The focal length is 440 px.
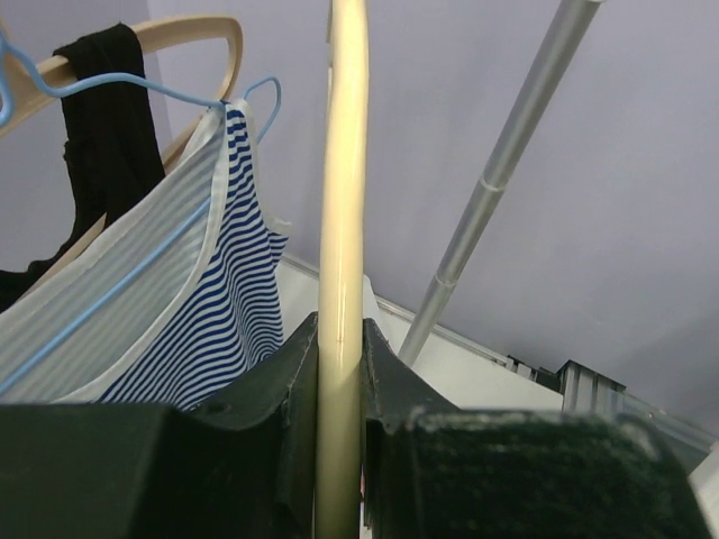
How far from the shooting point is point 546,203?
1.726 feet

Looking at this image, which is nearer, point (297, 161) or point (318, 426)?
point (318, 426)

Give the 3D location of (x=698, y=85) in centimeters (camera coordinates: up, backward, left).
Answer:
(16.3, -37.6, -29.4)

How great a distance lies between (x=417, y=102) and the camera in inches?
19.97

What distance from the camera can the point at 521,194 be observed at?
532 mm

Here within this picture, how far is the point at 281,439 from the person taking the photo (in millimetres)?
68

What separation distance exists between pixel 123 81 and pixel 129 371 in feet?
0.618

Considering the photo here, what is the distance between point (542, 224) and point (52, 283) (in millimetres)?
508

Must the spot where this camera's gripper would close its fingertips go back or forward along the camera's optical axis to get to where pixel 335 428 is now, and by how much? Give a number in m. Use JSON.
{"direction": "back", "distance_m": 0.042}

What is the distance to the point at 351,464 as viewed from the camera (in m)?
0.105

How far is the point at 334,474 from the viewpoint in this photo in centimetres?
10.4

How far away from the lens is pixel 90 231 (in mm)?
270

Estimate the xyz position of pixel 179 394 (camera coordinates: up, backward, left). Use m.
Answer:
(-0.106, -0.389, 0.157)

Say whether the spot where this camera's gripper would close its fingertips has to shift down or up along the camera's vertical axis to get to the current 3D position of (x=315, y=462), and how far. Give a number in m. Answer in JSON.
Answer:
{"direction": "down", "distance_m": 0.029}

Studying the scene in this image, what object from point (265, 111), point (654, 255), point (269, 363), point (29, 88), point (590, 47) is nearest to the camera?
point (269, 363)

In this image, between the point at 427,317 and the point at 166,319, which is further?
the point at 427,317

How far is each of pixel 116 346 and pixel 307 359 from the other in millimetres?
247

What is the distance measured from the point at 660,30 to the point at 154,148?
411 millimetres

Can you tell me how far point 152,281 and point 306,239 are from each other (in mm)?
457

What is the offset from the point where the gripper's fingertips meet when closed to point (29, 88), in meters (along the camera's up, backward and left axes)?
(0.098, -0.039, 0.136)

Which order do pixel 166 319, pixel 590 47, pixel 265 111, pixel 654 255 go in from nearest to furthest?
pixel 166 319, pixel 590 47, pixel 654 255, pixel 265 111

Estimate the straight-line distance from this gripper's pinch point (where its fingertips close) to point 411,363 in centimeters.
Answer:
42.6

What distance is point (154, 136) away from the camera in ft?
0.937

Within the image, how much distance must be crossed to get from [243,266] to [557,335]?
49.9 cm

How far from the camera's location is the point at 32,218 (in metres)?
0.562

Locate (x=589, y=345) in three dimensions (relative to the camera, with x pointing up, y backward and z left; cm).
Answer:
(-10.6, -65.6, -34.7)

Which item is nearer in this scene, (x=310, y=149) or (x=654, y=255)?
(x=654, y=255)
